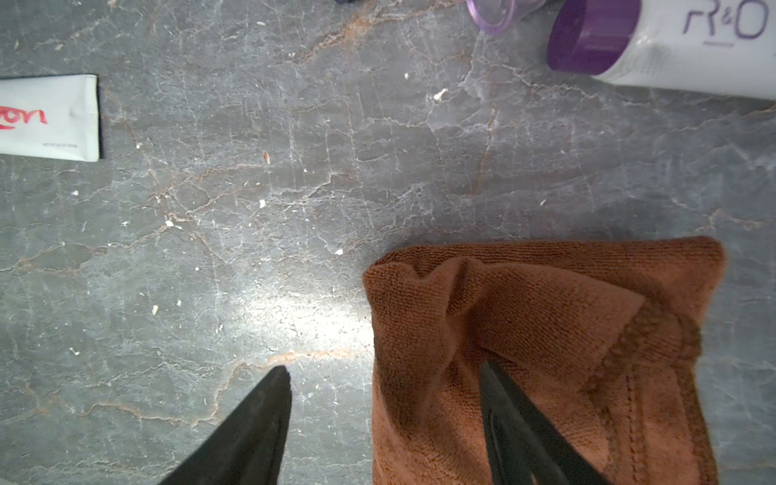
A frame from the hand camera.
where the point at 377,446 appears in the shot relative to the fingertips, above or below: below
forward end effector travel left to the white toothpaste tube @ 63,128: 4.5 inches
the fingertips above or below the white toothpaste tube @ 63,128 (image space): below
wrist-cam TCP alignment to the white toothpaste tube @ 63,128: left 7.8 inches, up 2.7 inches
